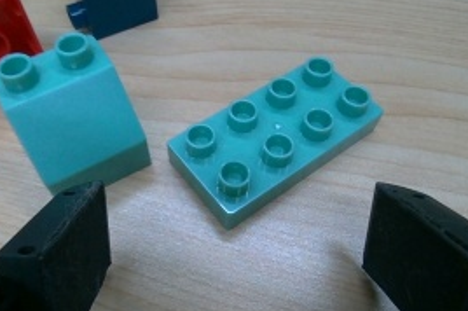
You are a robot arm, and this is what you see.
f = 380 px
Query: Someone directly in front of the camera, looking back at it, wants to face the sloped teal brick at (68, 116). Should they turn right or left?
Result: Right.
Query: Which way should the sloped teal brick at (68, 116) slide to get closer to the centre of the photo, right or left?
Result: Right.
